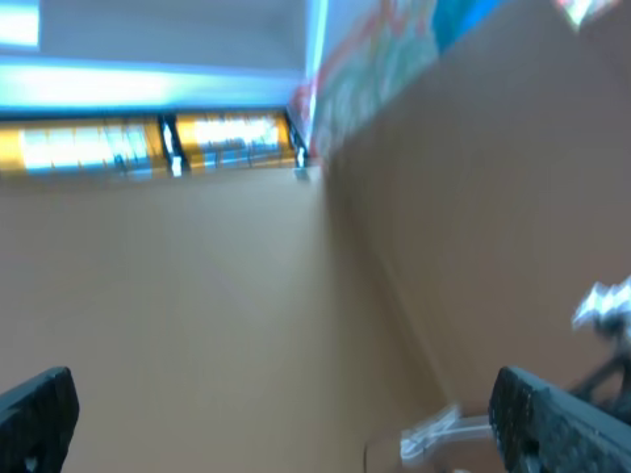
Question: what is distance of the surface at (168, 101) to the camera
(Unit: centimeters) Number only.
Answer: 212.8

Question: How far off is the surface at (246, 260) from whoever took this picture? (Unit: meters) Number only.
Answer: 0.946

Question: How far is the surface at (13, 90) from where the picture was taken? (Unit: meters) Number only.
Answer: 1.656

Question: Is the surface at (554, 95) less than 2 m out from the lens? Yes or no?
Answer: yes

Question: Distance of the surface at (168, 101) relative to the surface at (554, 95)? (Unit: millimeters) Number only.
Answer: 1812

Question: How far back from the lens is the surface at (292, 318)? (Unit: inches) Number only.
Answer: 36.9

